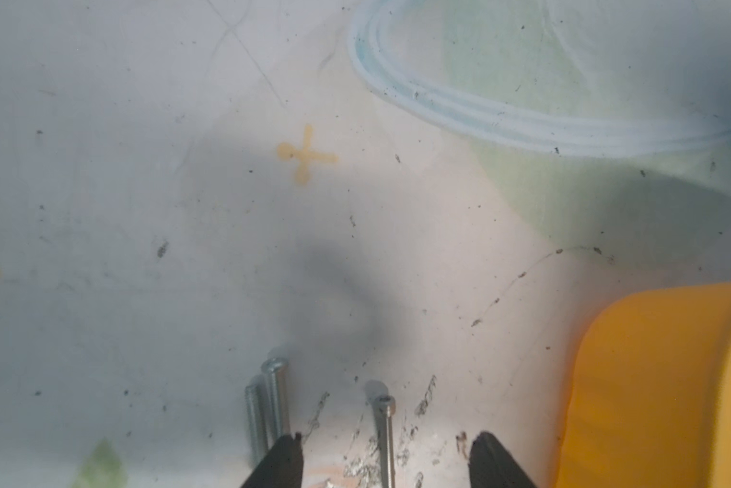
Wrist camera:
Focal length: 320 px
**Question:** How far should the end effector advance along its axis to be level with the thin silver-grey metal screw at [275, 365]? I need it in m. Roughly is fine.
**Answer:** 0.03 m

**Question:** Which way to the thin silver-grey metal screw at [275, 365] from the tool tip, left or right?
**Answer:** Left

